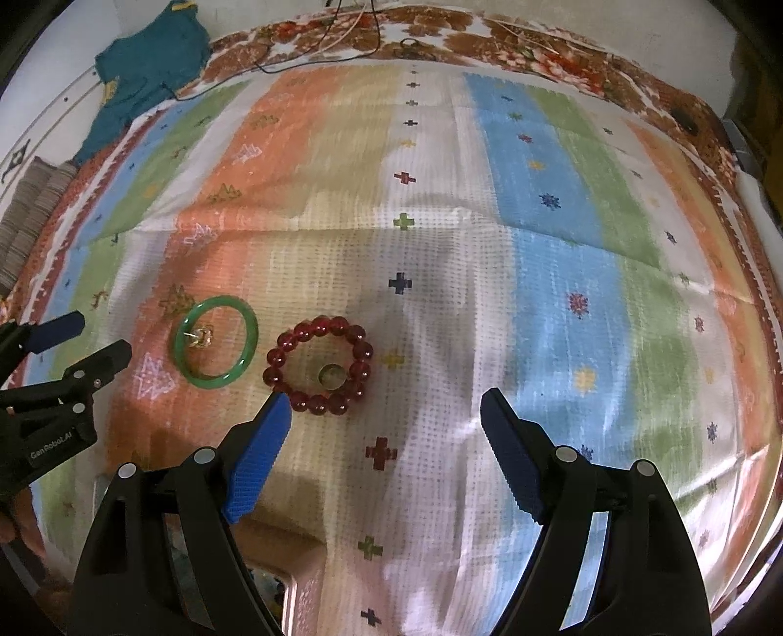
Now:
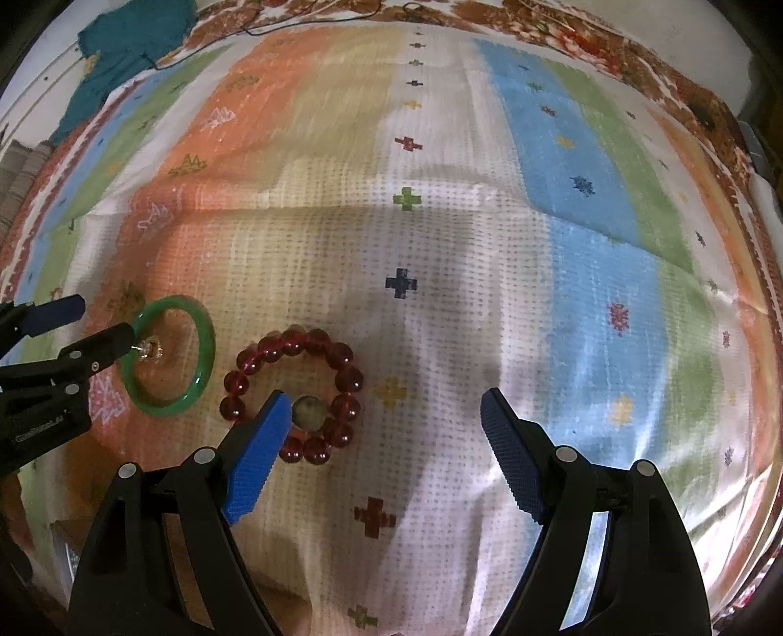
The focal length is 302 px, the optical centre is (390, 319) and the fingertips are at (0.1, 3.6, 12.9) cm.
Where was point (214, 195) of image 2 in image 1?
[252, 219]
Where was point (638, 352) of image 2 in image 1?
[599, 332]
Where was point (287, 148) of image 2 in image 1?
[310, 182]
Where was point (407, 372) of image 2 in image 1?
[405, 344]
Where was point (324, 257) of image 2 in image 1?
[343, 265]
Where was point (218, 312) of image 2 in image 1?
[260, 308]
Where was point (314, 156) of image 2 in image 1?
[332, 189]
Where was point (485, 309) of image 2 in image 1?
[463, 300]
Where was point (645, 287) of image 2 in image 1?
[605, 280]
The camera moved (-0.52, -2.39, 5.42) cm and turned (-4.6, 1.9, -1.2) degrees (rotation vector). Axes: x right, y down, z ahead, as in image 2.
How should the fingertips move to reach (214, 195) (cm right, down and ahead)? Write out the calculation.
Same point in image 1: (252, 219)
Lens distortion: too large to triangulate
Depth ~ 17.4 cm
Right of the camera ~ -12.5 cm
Down from the camera ~ -8.8 cm
From the fingertips = (right, down, depth) - fingertips = (-12.5, -8.8, 17.4) - (0.1, 3.6, 12.9) = (-12.6, -12.4, 4.5) cm
Between the fingers? no
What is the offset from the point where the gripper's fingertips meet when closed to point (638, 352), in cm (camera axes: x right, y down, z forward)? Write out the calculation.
Same point in image 1: (599, 332)
Lens distortion: too large to triangulate
Depth ~ 14.5 cm
Right of the camera ~ 16.1 cm
Down from the camera ~ 2.1 cm
From the fingertips = (right, down, depth) - fingertips = (16.1, 2.1, 14.5) - (0.1, 3.6, 12.9) = (16.0, -1.5, 1.6) cm
Between the fingers? no
